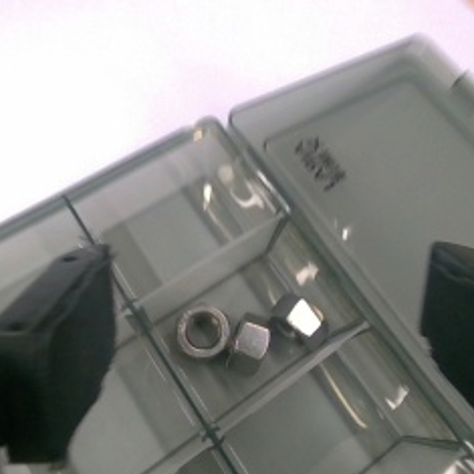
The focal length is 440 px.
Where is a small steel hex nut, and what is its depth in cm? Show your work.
Position in the image: (299, 323)
Edge pixels: (274, 307), (328, 334)
Span in pixels = sqrt((328 - 274)^2 + (334 - 307)^2) = 60 px
Real span: about 2.5 cm
Distance from the camera = focal length * real span / span in pixels = 440 * 2.5 / 60 = 18.3 cm
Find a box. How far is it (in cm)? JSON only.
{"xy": [370, 164], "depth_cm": 21.0}
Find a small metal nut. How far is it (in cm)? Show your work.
Position in the image: (249, 345)
Edge pixels: (238, 370), (260, 318)
Span in pixels = sqrt((260 - 238)^2 + (370 - 318)^2) = 56 px
Real span: about 2.3 cm
Distance from the camera = focal length * real span / span in pixels = 440 * 2.3 / 56 = 18.1 cm
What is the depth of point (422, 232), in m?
0.204
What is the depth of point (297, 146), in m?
0.203
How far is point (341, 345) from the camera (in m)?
0.186
